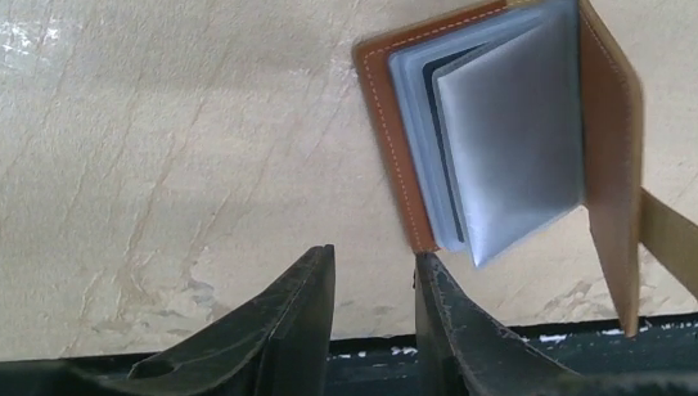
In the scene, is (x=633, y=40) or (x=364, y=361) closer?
(x=633, y=40)

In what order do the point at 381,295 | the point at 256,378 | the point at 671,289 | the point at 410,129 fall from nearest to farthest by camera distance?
1. the point at 256,378
2. the point at 410,129
3. the point at 381,295
4. the point at 671,289

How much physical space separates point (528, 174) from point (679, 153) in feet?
0.345

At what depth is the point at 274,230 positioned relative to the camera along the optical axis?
230mm

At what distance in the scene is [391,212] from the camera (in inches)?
9.36

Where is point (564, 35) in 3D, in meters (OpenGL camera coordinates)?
(0.079, 0.059, -0.192)

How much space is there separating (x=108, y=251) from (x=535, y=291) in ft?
0.680

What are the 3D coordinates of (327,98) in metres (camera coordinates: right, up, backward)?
(-0.008, 0.036, -0.201)

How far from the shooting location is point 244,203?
0.219 meters

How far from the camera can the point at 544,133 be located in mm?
204

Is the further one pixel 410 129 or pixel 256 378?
pixel 410 129

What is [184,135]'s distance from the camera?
0.197m

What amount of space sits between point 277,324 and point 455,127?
0.404 feet

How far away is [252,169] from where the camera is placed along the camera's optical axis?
0.211m

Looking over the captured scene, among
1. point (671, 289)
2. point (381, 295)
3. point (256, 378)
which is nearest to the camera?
point (256, 378)

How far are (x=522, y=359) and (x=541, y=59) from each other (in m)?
0.144

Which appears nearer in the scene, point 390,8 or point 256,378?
point 256,378

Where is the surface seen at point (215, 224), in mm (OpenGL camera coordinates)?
(-51, -10, -221)

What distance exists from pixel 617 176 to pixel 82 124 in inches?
6.95

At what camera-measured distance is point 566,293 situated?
0.985 feet

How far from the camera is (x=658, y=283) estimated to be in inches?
12.47

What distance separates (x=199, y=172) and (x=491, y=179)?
10.9 centimetres

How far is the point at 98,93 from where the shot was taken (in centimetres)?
18.3
